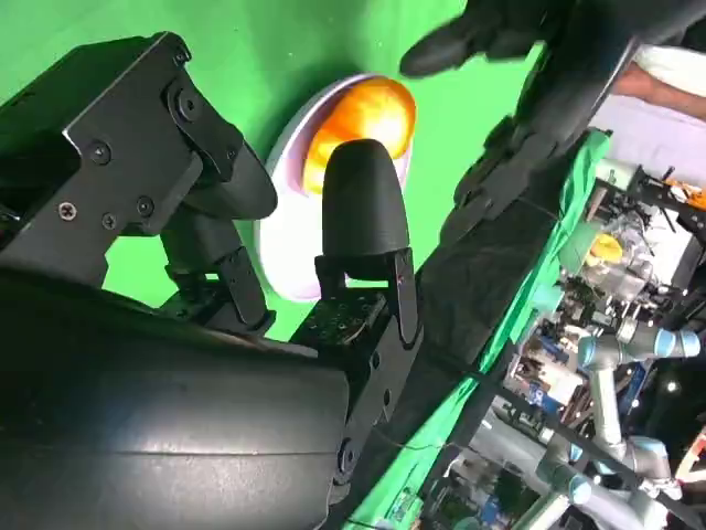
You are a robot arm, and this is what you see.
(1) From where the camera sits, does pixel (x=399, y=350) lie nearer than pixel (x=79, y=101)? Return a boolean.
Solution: False
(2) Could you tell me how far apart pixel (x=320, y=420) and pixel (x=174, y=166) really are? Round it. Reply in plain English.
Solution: Pixel (x=320, y=420) and pixel (x=174, y=166) sit about 2 in from each other.
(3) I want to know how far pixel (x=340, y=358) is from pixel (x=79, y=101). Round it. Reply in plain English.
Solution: Taking depth into account, pixel (x=340, y=358) and pixel (x=79, y=101) are 3 in apart.
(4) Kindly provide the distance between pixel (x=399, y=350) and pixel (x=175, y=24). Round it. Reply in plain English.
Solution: Measured in 3D, the distance from pixel (x=399, y=350) to pixel (x=175, y=24) is 7 in.
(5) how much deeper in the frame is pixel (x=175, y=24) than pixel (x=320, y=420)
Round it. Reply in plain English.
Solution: Relative to the camera, pixel (x=175, y=24) is deeper than pixel (x=320, y=420) by 5 in.
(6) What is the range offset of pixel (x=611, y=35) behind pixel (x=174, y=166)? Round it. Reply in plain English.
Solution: In this image, pixel (x=611, y=35) is behind pixel (x=174, y=166) by roughly 4 in.
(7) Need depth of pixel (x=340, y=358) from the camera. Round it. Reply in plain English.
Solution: From the viewpoint of this photo, pixel (x=340, y=358) is 4 in away.
